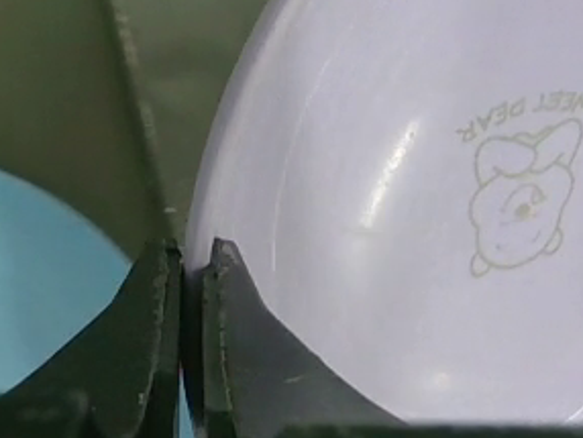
<question>Which sits further from the lens, point (400, 170) or point (121, 43)? Answer in a sentence.</question>
<answer>My answer is point (121, 43).</answer>
<question>Which sits further from the lens, point (1, 31) or point (119, 302)? Answer in a sentence.</question>
<answer>My answer is point (1, 31).</answer>
<question>Which sits further from the lens, point (107, 379) or point (567, 202)? Answer in a sentence.</question>
<answer>My answer is point (567, 202).</answer>
<question>Could you estimate how far point (143, 1) is from the camera? Tell me briefly.</question>
<answer>Approximately 0.302 metres.</answer>
<question>Distance between point (121, 43) and point (119, 302) please
Tell me briefly.</question>
<answer>About 0.205 metres, straight-line.</answer>
<question>Distance between point (567, 202) and point (1, 31) please
Tell me briefly.</question>
<answer>About 0.194 metres, straight-line.</answer>
